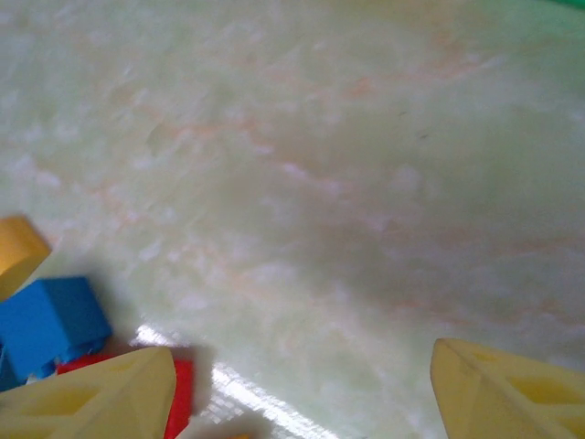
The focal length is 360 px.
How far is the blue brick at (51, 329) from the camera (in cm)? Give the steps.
True size ≈ 4.2 cm
Endpoints: (29, 284), (67, 360)
Apparent size = √((67 − 29)² + (360 − 284)²) = 85 px
Depth = focal length × true size ÷ apparent size = 360 × 4.2 ÷ 85 = 17.8 cm
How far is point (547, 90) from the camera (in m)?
0.177
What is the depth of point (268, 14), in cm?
20.7
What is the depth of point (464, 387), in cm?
7.6
